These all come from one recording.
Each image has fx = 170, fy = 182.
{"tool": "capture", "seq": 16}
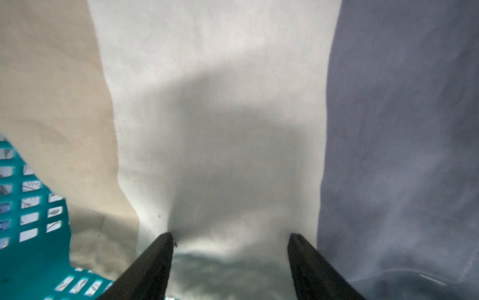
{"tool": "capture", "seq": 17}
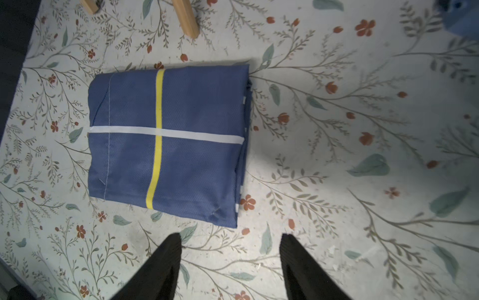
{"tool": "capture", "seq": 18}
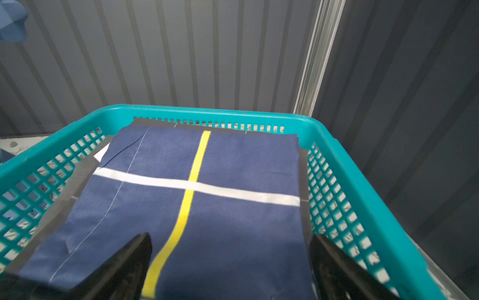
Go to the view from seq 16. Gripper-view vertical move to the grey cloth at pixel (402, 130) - Up.
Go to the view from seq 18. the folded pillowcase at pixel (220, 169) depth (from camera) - 18.2 centimetres.
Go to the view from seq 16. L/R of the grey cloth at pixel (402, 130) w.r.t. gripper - Right.
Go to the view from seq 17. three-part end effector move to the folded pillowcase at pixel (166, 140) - 8.2 centimetres left, 0.8 centimetres up, 11.7 centimetres forward.
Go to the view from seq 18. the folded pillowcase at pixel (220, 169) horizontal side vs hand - Left.
